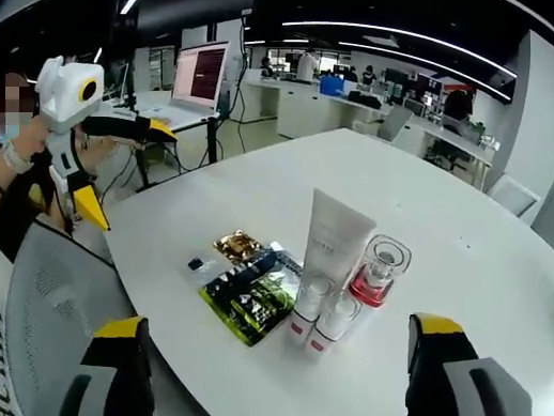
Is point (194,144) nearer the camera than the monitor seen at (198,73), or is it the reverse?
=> The monitor seen at (198,73).
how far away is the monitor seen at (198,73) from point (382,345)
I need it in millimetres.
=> Approximately 860 mm.
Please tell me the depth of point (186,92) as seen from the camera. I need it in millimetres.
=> Approximately 701 mm.
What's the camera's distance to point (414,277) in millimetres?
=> Approximately 341 mm.
